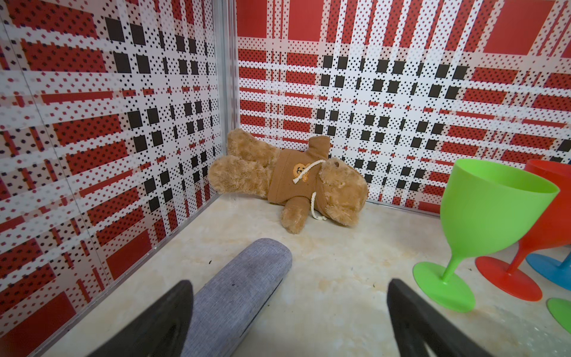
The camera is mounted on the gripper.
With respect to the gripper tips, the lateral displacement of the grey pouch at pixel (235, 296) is 2.2 inches left.
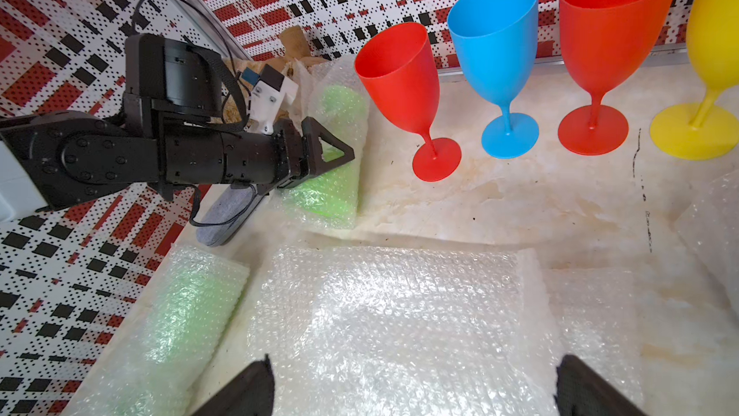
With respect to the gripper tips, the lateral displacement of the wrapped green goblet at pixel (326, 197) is 4.5 inches left.
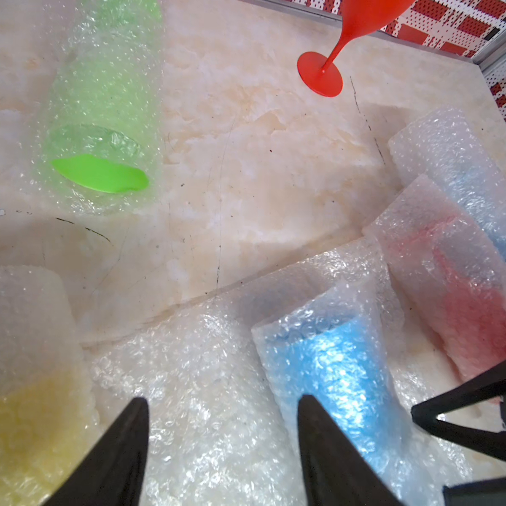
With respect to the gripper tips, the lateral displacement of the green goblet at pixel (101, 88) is 3.3 inches left.
